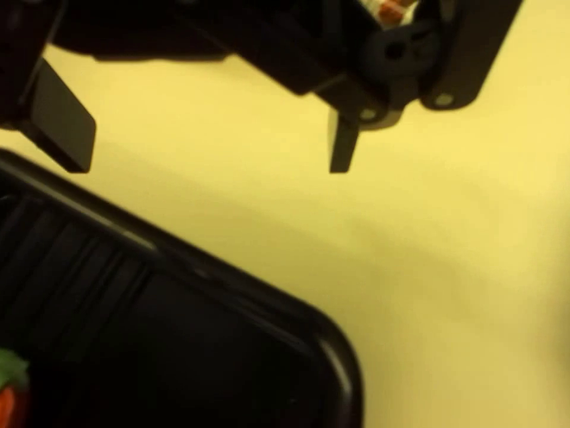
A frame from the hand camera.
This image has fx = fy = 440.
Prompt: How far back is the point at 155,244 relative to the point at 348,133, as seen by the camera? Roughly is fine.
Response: about 6 cm

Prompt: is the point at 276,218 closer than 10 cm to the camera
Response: no

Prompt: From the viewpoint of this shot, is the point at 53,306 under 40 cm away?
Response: yes

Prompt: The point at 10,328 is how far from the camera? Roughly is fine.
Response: about 22 cm

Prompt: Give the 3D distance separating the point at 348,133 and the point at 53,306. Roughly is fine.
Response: about 18 cm

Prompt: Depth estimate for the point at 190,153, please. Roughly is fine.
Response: about 23 cm

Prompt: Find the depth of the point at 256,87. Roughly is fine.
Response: about 24 cm

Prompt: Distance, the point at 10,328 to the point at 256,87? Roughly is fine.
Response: about 18 cm

